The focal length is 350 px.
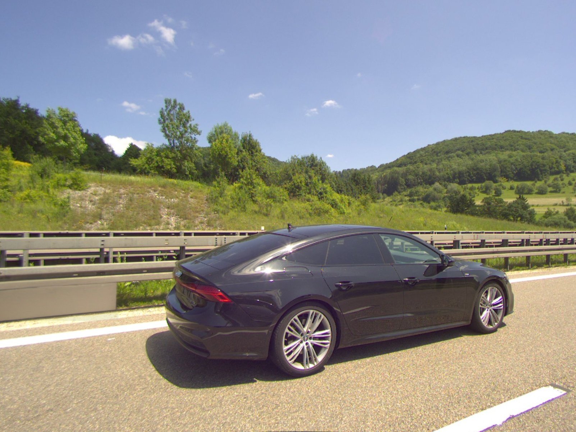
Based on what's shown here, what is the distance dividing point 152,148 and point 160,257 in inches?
1924

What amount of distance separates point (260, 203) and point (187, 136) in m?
24.5

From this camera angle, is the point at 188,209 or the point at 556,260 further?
the point at 188,209

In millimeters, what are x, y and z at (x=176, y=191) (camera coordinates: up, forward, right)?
(2289, 34563, -10643)

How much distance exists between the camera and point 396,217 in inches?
1616

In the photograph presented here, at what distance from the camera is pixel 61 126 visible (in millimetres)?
32631

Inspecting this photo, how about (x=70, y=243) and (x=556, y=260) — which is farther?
(x=556, y=260)

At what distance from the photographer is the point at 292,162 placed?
68.1 m

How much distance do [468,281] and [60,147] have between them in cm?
3920

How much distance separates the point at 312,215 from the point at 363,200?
941cm

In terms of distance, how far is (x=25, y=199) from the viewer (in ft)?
86.7

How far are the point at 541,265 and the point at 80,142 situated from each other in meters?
37.0

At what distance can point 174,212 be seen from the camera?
30611mm

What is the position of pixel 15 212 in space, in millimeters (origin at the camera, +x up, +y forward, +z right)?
(248, 24667, -18386)

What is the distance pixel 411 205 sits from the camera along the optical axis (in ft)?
154

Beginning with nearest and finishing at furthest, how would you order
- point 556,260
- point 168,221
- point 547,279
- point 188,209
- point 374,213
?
point 547,279 → point 556,260 → point 168,221 → point 188,209 → point 374,213

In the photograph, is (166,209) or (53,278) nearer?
(53,278)

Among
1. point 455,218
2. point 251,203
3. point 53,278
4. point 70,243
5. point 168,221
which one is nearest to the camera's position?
point 53,278

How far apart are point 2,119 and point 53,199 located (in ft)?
181

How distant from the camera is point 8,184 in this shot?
1076 inches

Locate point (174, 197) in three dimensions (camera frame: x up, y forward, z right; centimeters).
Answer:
(170, 3358, -1062)

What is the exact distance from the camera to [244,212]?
110 feet

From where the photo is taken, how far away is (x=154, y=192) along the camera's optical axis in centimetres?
3338
